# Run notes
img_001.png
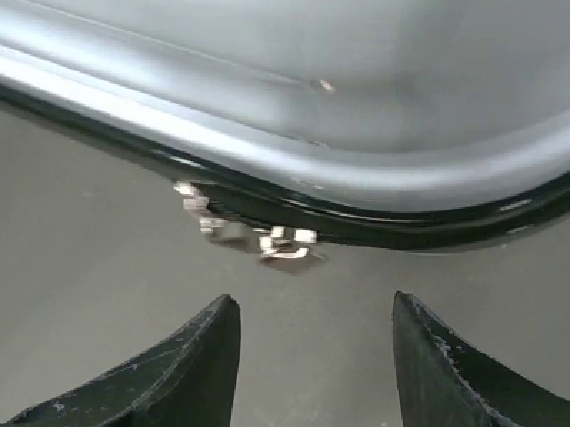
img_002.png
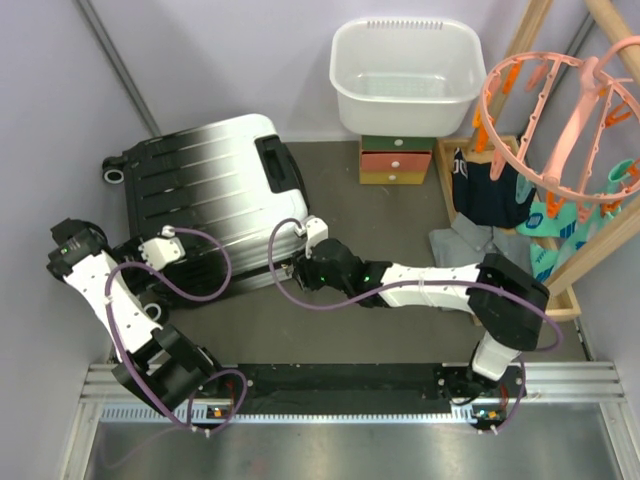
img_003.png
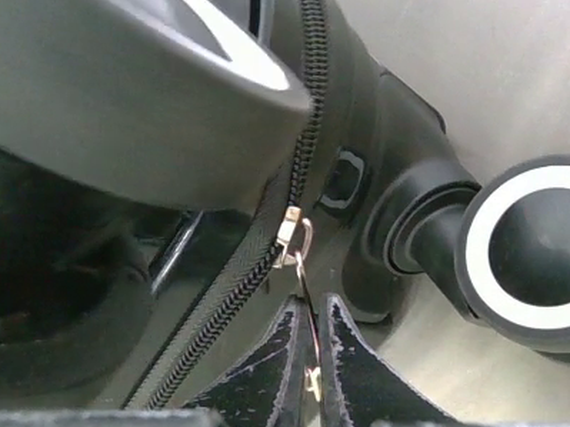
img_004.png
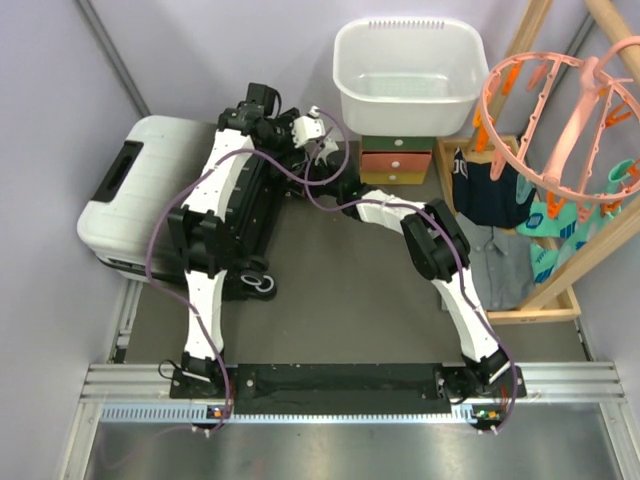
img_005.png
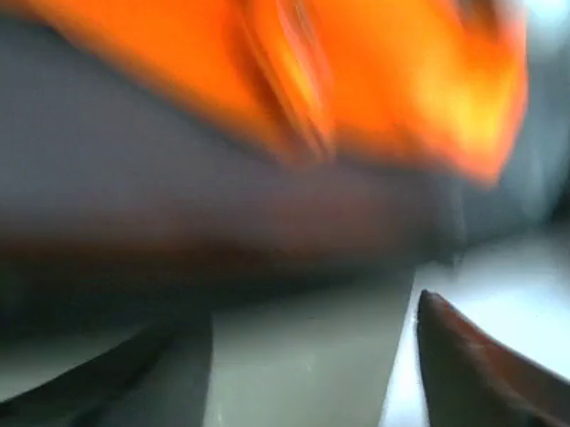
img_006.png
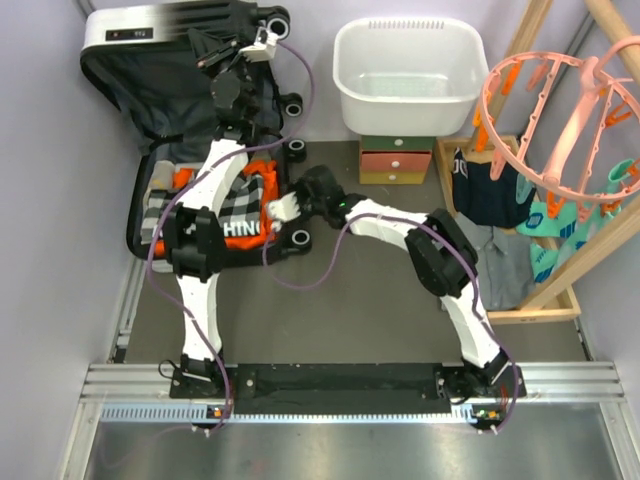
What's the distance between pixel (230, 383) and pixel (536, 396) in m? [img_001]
Close to 0.074 m.
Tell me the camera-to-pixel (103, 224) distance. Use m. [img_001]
Looks like 0.279 m.
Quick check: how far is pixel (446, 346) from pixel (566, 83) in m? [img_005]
0.227 m
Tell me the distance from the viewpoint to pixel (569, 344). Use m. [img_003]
0.150 m, roughly.
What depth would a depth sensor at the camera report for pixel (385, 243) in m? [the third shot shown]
0.195 m.
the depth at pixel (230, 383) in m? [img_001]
0.133 m from the camera.
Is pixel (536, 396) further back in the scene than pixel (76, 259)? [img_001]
No
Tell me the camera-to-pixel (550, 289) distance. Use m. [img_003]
Looks like 0.154 m.
